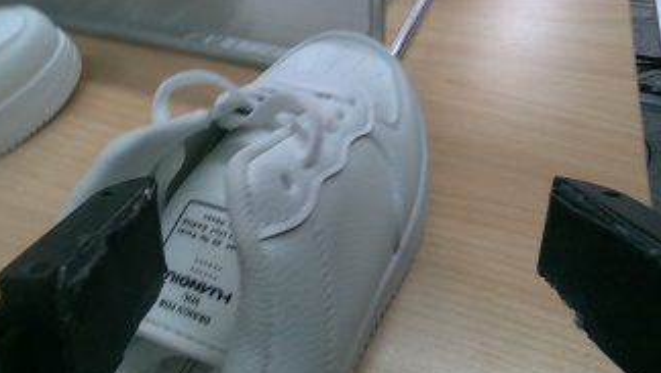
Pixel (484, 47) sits 334 mm from the camera.
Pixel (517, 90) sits 299 mm from the camera.
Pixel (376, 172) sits 173 mm from the camera.
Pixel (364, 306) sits 165 mm from the camera.
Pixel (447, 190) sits 246 mm from the camera.
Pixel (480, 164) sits 258 mm from the camera.
